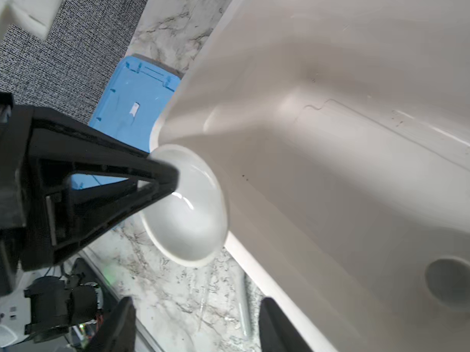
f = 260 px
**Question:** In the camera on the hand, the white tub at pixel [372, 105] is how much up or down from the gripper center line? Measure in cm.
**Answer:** up: 0.5 cm

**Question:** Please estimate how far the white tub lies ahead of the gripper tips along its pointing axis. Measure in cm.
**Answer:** around 25.9 cm

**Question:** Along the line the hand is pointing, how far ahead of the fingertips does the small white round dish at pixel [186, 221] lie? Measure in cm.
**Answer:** around 6.4 cm

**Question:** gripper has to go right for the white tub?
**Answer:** yes

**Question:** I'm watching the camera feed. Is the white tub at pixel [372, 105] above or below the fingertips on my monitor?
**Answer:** above

